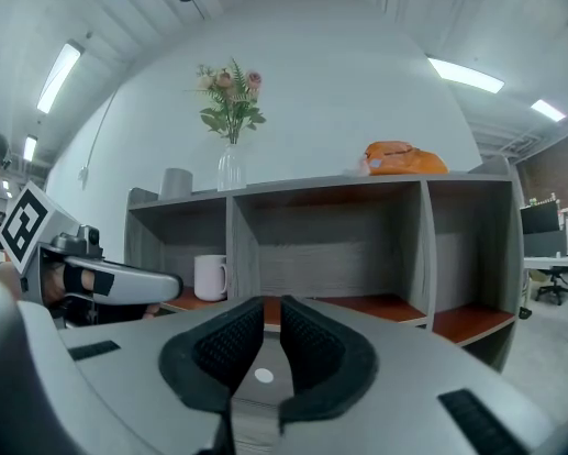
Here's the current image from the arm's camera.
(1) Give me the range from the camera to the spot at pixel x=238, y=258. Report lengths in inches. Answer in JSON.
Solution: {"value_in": 11.0}
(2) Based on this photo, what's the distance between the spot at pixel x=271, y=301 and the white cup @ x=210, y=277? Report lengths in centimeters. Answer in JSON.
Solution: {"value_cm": 13.8}
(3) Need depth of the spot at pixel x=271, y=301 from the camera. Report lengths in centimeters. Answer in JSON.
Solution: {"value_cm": 33.6}
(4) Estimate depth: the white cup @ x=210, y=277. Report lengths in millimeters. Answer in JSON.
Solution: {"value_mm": 321}
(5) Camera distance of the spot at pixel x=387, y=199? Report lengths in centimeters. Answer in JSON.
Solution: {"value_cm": 31.0}
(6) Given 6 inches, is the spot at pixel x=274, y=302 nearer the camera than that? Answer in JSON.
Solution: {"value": false}
